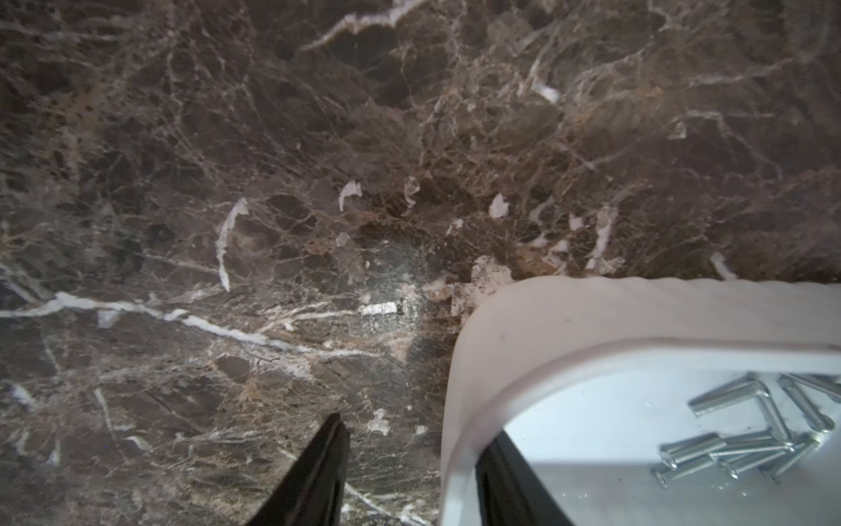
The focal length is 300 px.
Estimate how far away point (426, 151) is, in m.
0.113
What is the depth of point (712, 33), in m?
0.101
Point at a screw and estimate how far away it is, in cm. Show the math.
Location: (664, 475)
Opposite edges: (656, 479), (703, 456)
Size in the image = √((703 − 656)² + (479 − 456)²) = 52 px
Physical size ≈ 2.9 cm
Distance = focal length × physical size / size in the image = 300 × 2.9 / 52 = 16.7 cm
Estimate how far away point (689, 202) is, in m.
0.122
